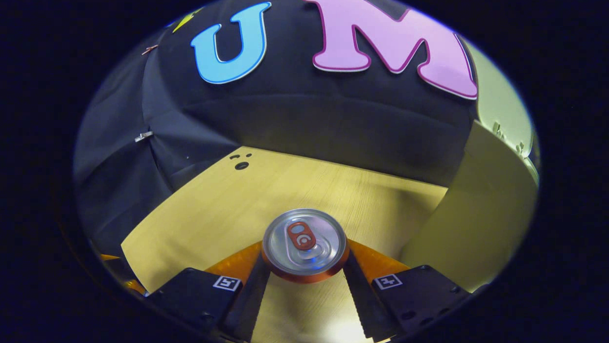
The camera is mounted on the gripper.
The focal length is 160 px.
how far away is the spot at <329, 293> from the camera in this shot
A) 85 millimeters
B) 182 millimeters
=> B)
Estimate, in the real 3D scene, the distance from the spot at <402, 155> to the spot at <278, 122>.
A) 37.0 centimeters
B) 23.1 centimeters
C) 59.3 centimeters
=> A)
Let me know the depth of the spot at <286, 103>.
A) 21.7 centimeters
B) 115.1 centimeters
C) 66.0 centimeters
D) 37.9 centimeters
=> D)
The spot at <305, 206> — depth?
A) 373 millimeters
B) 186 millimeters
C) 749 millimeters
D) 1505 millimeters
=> A)
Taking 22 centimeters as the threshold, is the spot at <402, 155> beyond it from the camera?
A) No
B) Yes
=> B)
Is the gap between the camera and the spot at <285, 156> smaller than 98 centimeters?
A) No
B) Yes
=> B)
